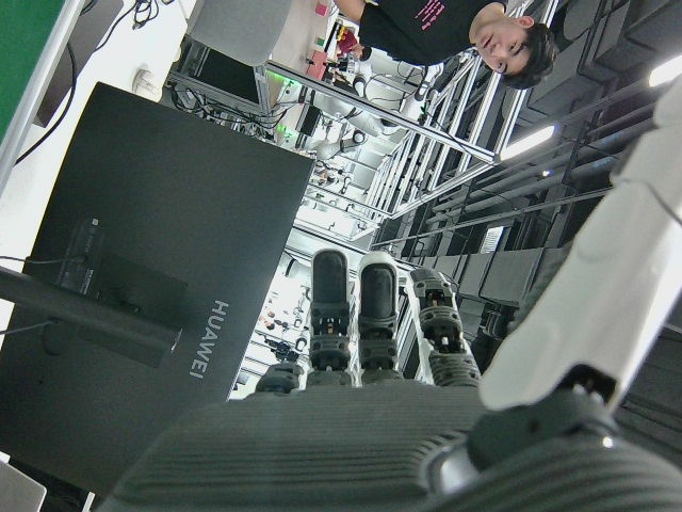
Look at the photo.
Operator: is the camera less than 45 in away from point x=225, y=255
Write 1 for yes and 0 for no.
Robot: 1
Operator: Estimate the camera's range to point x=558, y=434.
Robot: It's 6.8 cm away.
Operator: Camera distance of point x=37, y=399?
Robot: About 68.2 cm from the camera.
